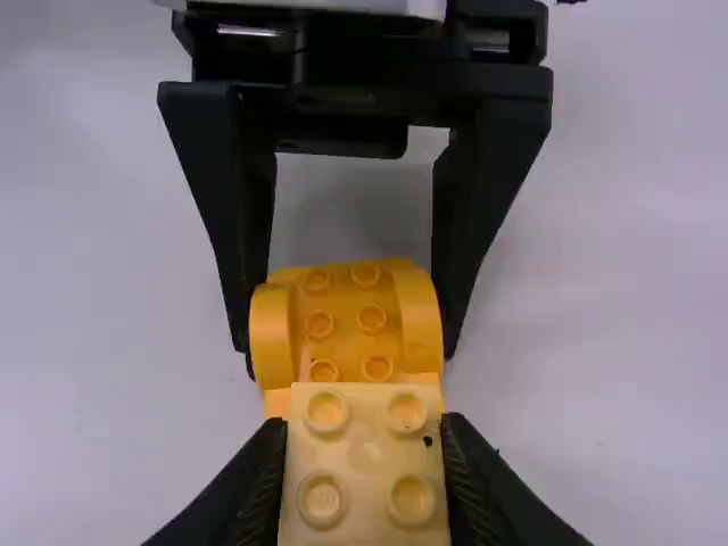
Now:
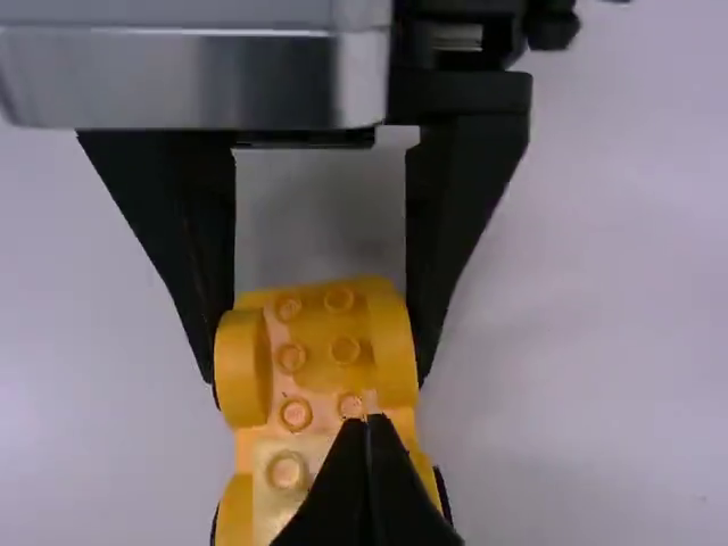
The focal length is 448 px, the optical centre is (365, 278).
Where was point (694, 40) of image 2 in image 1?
[689, 88]
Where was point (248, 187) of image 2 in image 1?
[282, 195]
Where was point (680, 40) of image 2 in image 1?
[677, 87]
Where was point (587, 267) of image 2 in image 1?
[600, 273]
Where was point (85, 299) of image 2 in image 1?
[124, 285]
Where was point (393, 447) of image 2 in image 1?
on the gripper
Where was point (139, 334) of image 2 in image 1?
[171, 318]
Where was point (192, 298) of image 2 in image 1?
[233, 262]
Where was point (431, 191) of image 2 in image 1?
[455, 170]
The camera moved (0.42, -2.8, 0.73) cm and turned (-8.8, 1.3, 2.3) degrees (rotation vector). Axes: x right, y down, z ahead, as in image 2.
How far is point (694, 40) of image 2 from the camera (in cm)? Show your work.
Same point in image 1: (689, 88)
Lens distortion: small
Without the rotation = (689, 88) rotated by (8.8, -1.3, -2.3) degrees = (690, -10)
Parallax in y = -10 - 40 = -50 px
Pixels from centre = -10 - 278 = -288 px
Depth = (focal length * move down - pixels from centre * move ahead) / parallax = (448 * (-2.8) - (-288) * 0.73) / (-50) = (-1254.4 - (-210.24)) / (-50) = -1044.16 / (-50) = 20.9 cm
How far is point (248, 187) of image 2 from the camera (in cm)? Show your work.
Same point in image 1: (282, 195)
Lens distortion: small
Without the rotation = (282, 195) rotated by (8.8, -1.3, -2.3) degrees = (263, 124)
Parallax in y = 124 - 187 = -63 px
Pixels from centre = 124 - 278 = -154 px
Depth = (focal length * move down - pixels from centre * move ahead) / parallax = (448 * (-2.8) - (-154) * 0.73) / (-63) = (-1254.4 - (-112.42)) / (-63) = -1141.98 / (-63) = 18.1 cm
